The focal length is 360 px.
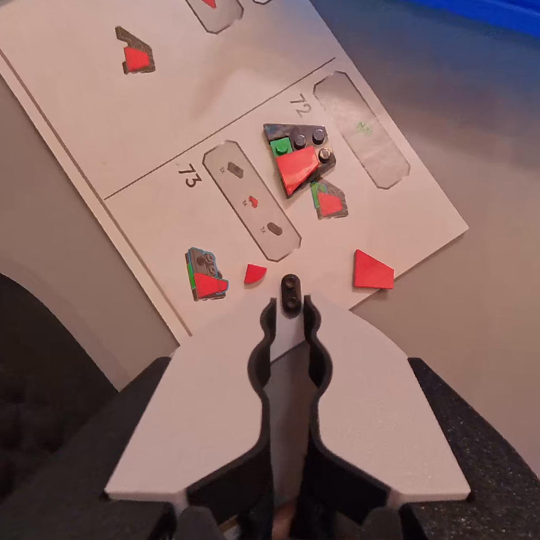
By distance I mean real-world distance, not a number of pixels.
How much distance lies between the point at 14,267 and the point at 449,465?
16.9 cm

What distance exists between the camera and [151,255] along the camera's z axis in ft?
0.505

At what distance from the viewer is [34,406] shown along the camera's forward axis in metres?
0.127

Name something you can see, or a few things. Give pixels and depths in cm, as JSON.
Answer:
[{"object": "red wedge tile", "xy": [371, 270], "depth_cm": 14.7}, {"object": "red-green-black assembly", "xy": [299, 158], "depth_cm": 15.5}]

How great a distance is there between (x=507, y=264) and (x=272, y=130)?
115 millimetres

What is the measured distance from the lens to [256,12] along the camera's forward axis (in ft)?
0.574

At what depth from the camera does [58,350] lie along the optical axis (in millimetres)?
137

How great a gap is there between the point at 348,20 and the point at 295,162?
0.072 m

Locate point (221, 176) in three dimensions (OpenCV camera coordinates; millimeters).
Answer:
(-20, -37, 160)

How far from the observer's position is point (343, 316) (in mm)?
108

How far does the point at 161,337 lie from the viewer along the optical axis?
0.483ft

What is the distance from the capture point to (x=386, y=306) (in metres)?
0.147

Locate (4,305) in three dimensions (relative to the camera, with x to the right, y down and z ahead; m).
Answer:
(-0.097, 0.015, 0.140)

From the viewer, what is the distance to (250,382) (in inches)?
3.29
